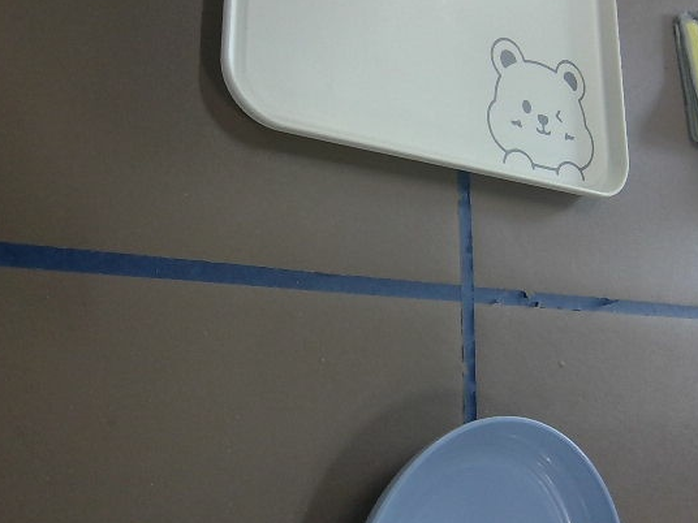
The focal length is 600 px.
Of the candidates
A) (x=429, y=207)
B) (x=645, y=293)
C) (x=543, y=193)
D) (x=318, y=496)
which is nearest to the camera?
(x=318, y=496)

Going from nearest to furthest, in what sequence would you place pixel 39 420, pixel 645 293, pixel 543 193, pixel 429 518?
pixel 39 420 → pixel 429 518 → pixel 543 193 → pixel 645 293

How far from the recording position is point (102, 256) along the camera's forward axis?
26.1 cm

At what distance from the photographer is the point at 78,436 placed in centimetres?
24.8

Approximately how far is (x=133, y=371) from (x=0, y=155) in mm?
106

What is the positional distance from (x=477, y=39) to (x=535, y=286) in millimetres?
165

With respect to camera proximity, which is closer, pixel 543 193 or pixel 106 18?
pixel 106 18

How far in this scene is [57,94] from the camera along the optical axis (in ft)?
0.852

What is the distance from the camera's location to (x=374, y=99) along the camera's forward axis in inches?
13.53

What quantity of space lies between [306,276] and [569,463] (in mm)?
195

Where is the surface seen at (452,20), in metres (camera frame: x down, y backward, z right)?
(-0.154, -0.383, 0.066)

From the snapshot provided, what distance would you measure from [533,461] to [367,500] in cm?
10.8

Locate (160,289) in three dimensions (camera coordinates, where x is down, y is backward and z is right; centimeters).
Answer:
(1.3, -27.2, -8.5)

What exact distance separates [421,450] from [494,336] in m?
0.091

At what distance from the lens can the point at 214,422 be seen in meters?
0.277

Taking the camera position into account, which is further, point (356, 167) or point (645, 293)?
point (645, 293)

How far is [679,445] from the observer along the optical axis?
445 mm

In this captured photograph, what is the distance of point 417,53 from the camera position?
0.365 meters

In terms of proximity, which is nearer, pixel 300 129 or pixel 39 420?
pixel 39 420

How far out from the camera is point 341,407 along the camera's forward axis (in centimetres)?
31.1

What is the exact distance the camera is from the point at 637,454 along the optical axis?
0.421m

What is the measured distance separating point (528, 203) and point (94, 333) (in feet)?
0.903

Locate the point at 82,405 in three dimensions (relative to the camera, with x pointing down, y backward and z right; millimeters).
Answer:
(60, -250, -111)
